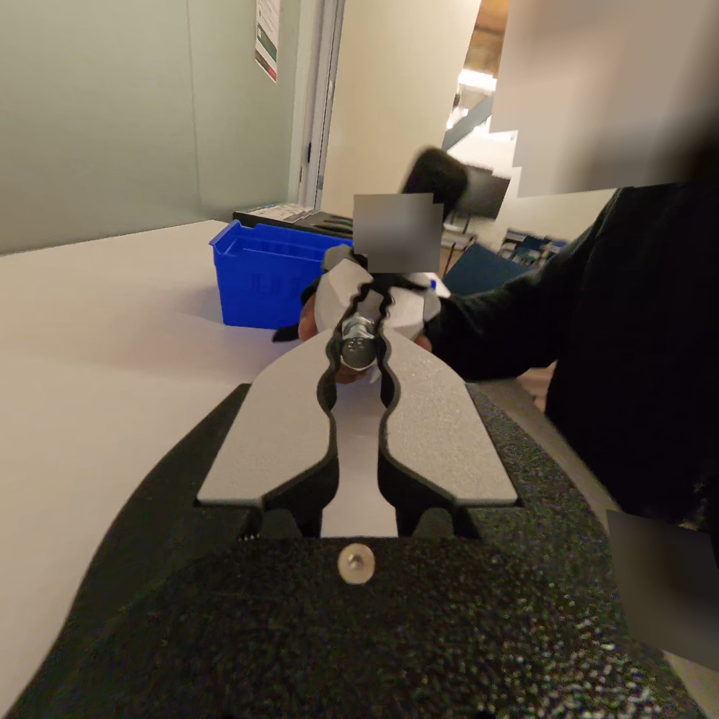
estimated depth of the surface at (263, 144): 132.7 cm
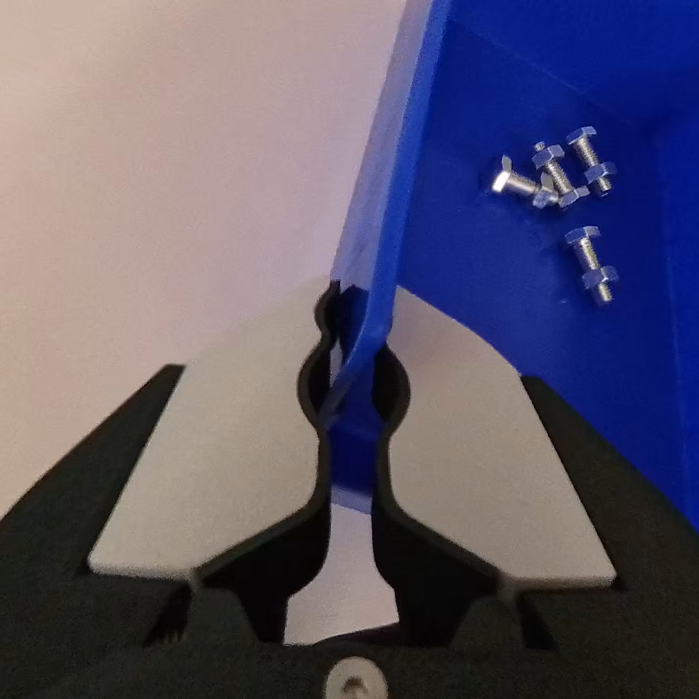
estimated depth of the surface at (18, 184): 17.4 cm
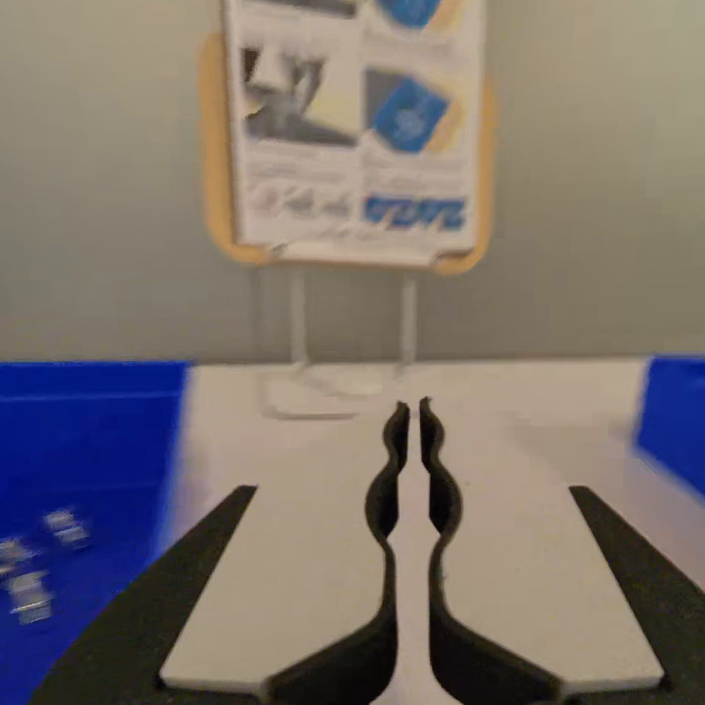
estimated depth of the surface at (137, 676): 6.1 cm
